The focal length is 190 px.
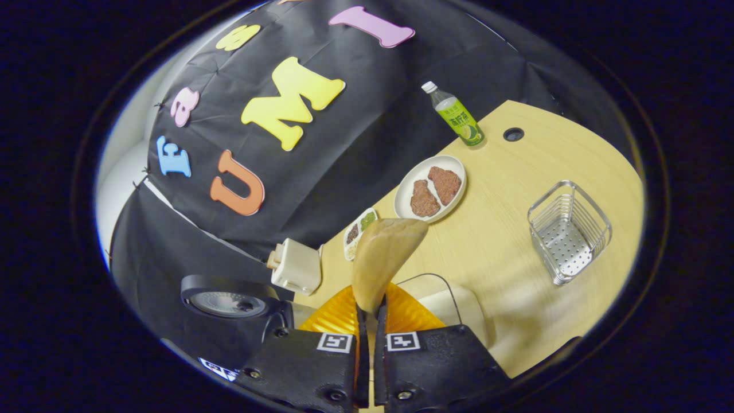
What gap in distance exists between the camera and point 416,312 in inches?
3.55

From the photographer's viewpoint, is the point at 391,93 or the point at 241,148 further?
the point at 241,148

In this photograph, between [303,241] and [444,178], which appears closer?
[444,178]

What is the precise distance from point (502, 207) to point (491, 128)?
0.279 m

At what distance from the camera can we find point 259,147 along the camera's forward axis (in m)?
0.600

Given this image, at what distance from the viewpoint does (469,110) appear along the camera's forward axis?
1.673 ft

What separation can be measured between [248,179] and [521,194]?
905 mm

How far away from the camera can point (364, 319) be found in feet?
0.298

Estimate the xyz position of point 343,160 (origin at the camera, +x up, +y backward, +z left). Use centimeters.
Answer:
(20.7, -65.3, 9.2)

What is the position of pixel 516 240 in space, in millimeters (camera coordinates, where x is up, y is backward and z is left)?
(-52, -211, -230)

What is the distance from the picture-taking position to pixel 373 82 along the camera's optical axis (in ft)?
1.545

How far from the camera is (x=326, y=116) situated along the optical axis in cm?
55.5

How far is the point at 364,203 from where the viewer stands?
30.49 inches

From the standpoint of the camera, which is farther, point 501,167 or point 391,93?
point 391,93

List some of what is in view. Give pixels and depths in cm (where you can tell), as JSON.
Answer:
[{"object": "table", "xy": [504, 189], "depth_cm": 27.2}, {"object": "white toaster", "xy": [297, 267], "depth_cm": 54.8}, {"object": "green bottle", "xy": [456, 117], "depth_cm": 32.1}, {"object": "small divided dish", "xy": [358, 232]}, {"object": "wooden spoon", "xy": [381, 258], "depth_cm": 9.0}, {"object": "wire chopstick holder", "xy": [567, 232]}]

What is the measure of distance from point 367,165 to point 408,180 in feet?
0.729

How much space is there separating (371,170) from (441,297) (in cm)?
55.9

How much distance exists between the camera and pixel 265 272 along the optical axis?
0.814 meters
